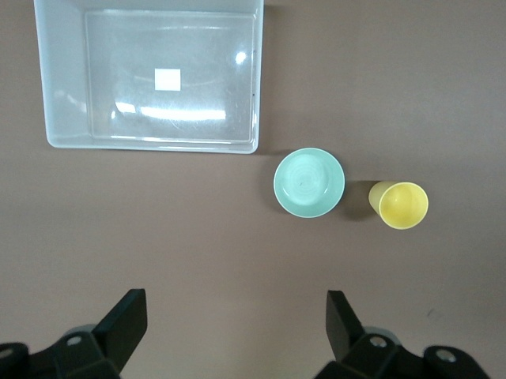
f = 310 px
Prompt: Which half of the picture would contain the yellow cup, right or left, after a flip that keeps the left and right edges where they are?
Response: right

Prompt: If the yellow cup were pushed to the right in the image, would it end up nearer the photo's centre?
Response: no

